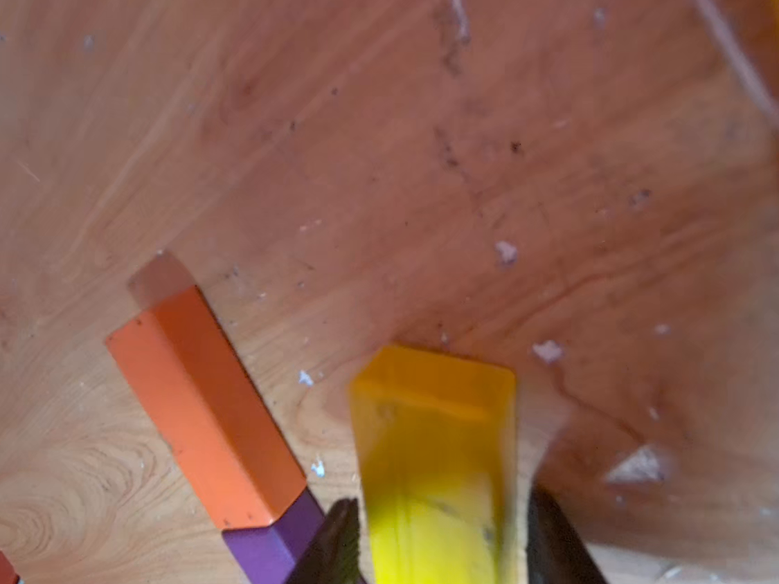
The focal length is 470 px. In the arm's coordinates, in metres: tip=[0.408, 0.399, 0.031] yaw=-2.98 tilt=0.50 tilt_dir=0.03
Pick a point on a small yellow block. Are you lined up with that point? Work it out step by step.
Small yellow block: pixel (437, 484)
Spot straight below the gripper: (450, 523)
Gap right in the image ≈ 0.001 m
Gap up in the image ≈ 0.017 m
Image right, in the arm's axes = (cos(yaw), sin(yaw)) = (cos(-2.98), sin(-2.98)) = (-0.987, -0.161)
Image up, in the arm's axes = (-sin(yaw), cos(yaw)) = (0.161, -0.987)
Move = gap right × image right + gap up × image up = 0.001 × (-0.987, -0.161) + 0.017 × (0.161, -0.987) = (0.002, -0.017) m
Target = tip + move = (0.408, 0.399) + (0.002, -0.017) = (0.410, 0.382) m
Distance to move = √(0.002² + (-0.017)²) = 0.017 m
Lined up (within 0.02 m)? 0.017 < 0.02, so yes
